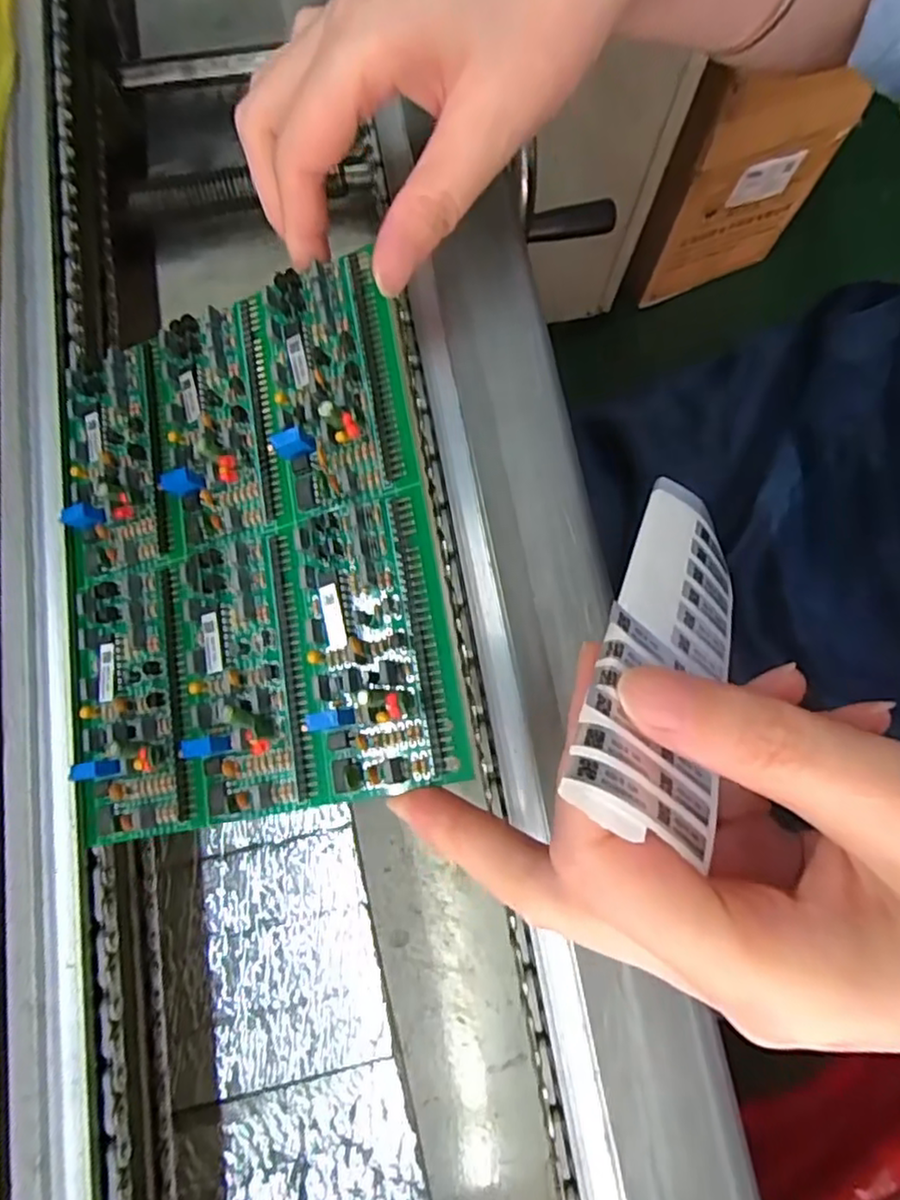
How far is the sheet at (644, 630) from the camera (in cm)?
14.7
